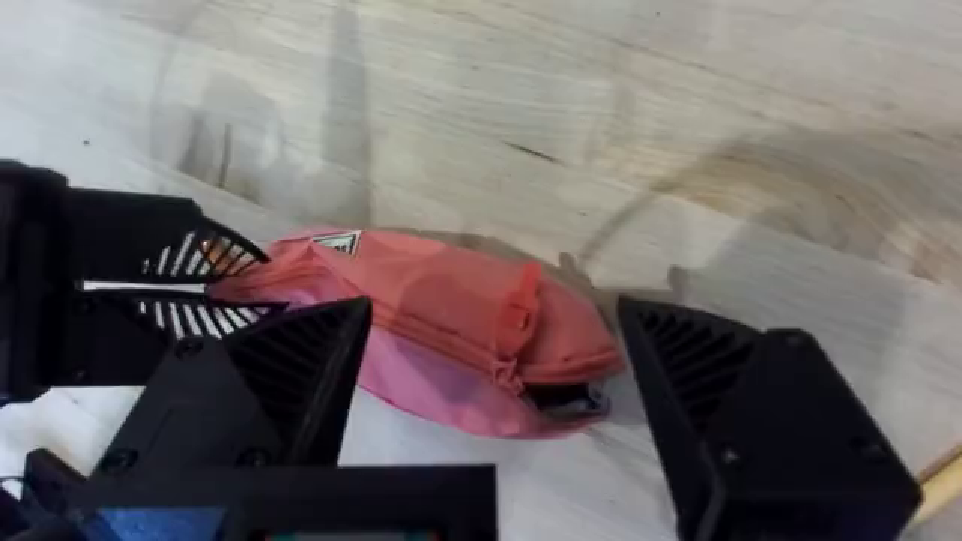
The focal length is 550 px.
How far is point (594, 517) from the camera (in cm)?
30.6
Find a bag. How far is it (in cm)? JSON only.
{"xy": [489, 352], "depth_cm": 22.7}
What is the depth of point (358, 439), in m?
0.361
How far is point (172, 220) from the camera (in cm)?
25.6
